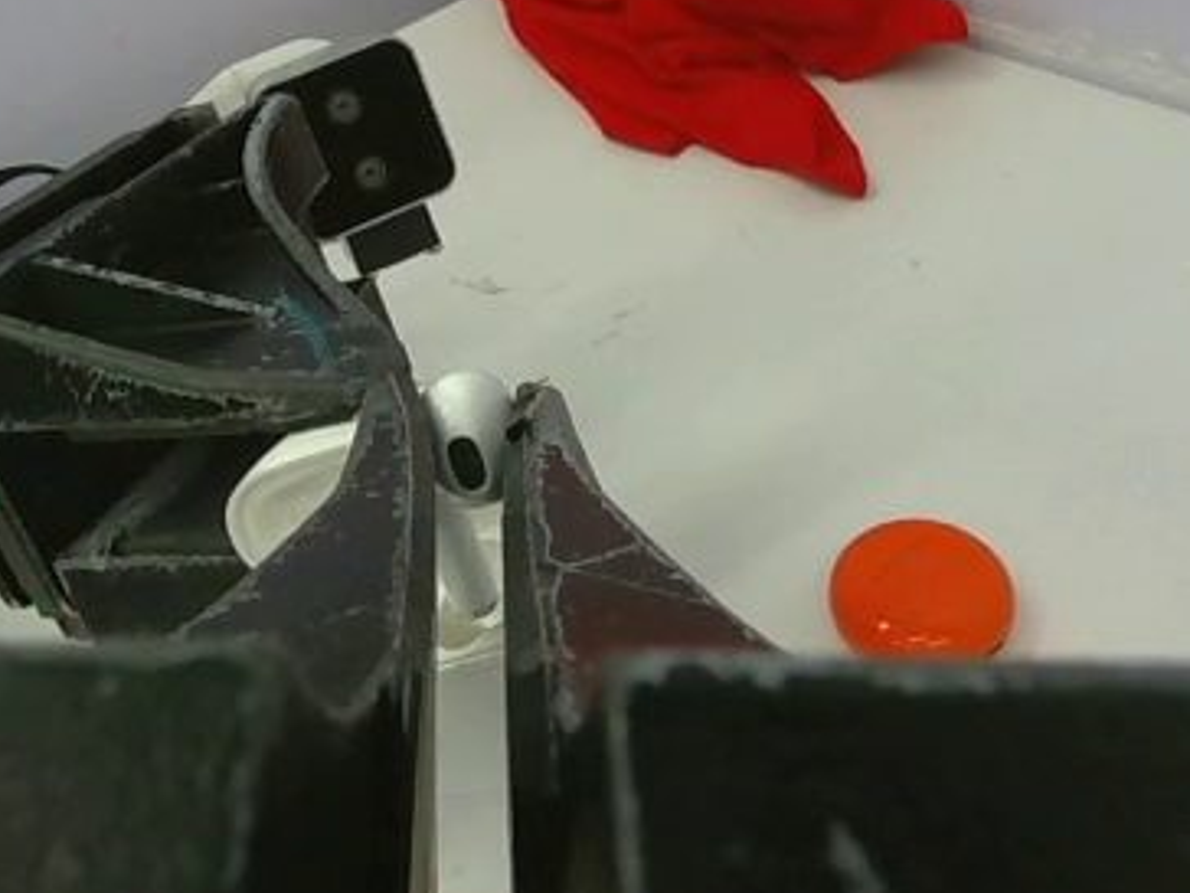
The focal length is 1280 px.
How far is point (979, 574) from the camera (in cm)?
34.4
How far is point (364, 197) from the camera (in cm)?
31.4
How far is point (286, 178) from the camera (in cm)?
25.5
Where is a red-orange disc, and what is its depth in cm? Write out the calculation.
Position in the image: (923, 590)
Endpoints: (832, 587), (1011, 587)
Size in the image = 1011 - 832 = 179 px
True size ≈ 4.7 cm
Distance from the camera = focal length * true size / size in the image = 1280 * 4.7 / 179 = 33.6 cm
